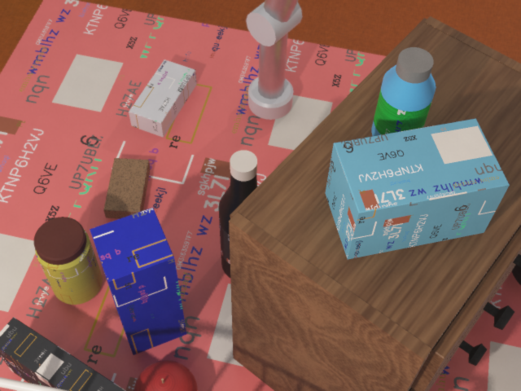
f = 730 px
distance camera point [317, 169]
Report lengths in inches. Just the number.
26.6
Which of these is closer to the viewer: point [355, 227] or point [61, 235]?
point [355, 227]
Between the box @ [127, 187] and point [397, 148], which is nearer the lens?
point [397, 148]
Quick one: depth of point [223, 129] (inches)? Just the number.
44.0
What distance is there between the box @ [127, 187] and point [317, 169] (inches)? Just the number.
16.8
